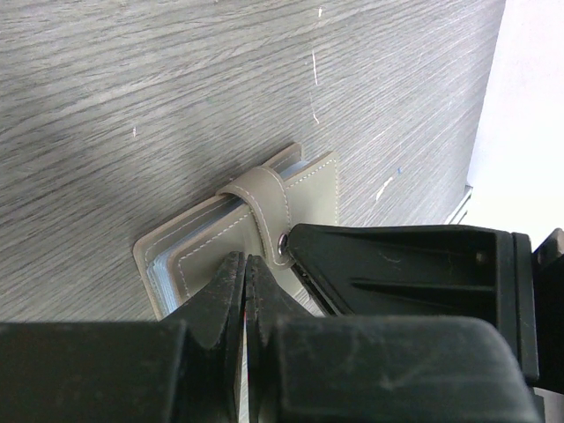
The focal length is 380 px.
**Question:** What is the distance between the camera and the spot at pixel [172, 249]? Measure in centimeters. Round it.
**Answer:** Approximately 13 centimeters

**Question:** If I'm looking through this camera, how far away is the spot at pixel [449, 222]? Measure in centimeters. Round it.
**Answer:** Approximately 55 centimeters

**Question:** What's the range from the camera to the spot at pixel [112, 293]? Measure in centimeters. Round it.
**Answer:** Approximately 13 centimeters

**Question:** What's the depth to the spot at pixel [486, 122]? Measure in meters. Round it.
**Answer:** Approximately 0.54 meters

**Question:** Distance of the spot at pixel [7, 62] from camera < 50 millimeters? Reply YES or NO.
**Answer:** NO

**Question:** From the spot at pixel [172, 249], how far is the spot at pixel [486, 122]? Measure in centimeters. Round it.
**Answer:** Approximately 53 centimeters

